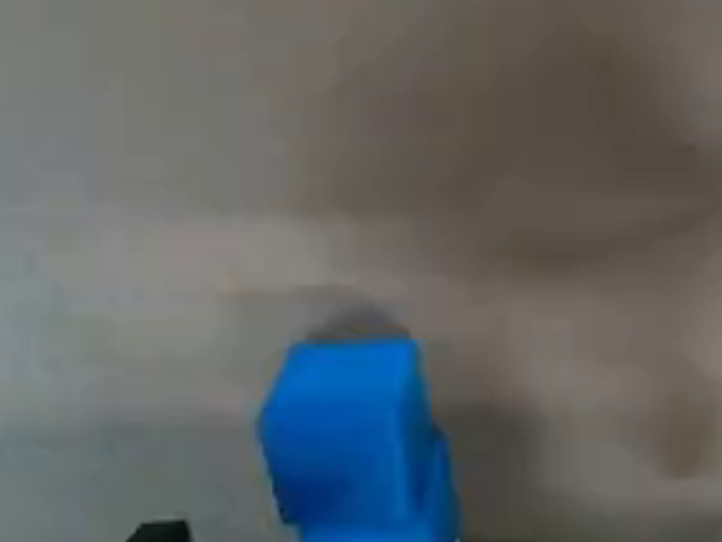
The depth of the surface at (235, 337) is 15.8 centimeters.
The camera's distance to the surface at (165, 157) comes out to 14.6 centimeters.
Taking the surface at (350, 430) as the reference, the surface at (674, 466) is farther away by 2.1 centimeters.
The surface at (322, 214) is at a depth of 14.6 centimeters.
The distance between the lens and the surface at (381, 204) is 14.3 centimeters.
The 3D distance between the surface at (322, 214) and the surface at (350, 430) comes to 3.1 centimeters.
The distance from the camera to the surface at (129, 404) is 16.7 centimeters.
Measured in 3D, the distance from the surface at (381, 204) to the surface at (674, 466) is 6.2 centimeters.
